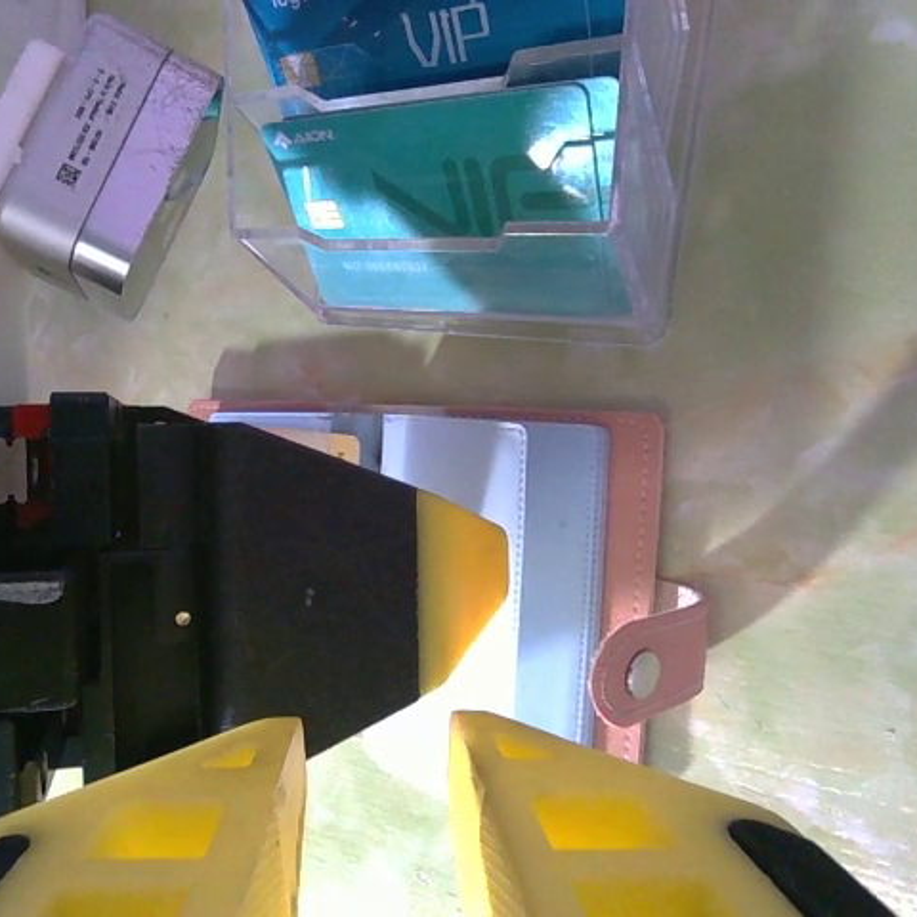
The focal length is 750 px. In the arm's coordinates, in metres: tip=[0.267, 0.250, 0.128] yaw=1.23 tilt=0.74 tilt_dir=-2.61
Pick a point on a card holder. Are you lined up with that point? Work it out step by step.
Card holder: at (558, 554)
Going straight down, the gripper lands at: (629, 608)
Gap right in the image ≈ -0.015 m
Gap up in the image ≈ 0.013 m
Image right, in the arm's axes = (cos(yaw), sin(yaw)) = (cos(1.23), sin(1.23)) = (0.334, 0.942)
Image up, in the arm's axes = (-sin(yaw), cos(yaw)) = (-0.942, 0.334)
Move = gap right * image right + gap up * image up = -0.015 * (0.334, 0.942) + 0.013 * (-0.942, 0.334) = (-0.017, -0.010) m
Goal = tip + move = (0.267, 0.250) + (-0.017, -0.010) = (0.250, 0.240) m
Distance to move = sqrt((-0.017)^2 + (-0.010)^2) = 0.01972 m
Lined up (within 0.02 m)? 0.01972 < 0.02, so yes
